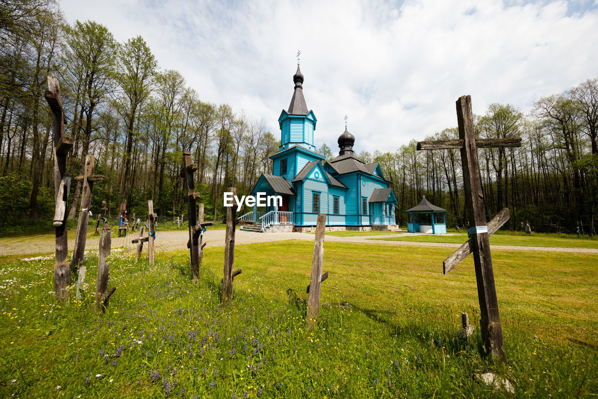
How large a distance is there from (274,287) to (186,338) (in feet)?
7.12

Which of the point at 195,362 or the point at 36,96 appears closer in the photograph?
the point at 195,362

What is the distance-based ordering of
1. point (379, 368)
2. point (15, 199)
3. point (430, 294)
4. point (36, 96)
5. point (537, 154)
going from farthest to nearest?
point (537, 154) > point (15, 199) > point (36, 96) > point (430, 294) > point (379, 368)

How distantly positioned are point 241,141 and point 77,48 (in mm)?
18202

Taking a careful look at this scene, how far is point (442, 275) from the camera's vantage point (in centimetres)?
571

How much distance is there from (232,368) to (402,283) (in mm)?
4192

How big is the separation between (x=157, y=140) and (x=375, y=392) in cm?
3132

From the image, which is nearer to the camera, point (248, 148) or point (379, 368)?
point (379, 368)

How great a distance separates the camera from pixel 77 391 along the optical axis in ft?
5.97

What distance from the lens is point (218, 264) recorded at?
662 centimetres

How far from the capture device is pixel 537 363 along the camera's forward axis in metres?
2.04

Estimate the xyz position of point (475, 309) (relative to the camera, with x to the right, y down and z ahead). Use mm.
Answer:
(2849, 1781, 3482)

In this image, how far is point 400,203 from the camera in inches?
1606

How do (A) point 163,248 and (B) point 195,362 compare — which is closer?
(B) point 195,362

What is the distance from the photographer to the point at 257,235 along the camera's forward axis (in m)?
15.8

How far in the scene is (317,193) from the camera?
21250 mm

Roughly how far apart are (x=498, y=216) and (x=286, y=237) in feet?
41.2

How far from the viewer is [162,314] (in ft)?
10.4

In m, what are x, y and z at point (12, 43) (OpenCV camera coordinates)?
(-13.65, -7.44, 10.28)

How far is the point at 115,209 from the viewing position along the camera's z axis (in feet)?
86.2

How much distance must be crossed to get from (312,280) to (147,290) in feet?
10.7

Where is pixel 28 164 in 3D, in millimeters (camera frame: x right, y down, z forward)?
(-35458, -4589, 28234)

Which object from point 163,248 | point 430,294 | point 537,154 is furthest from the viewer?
point 537,154
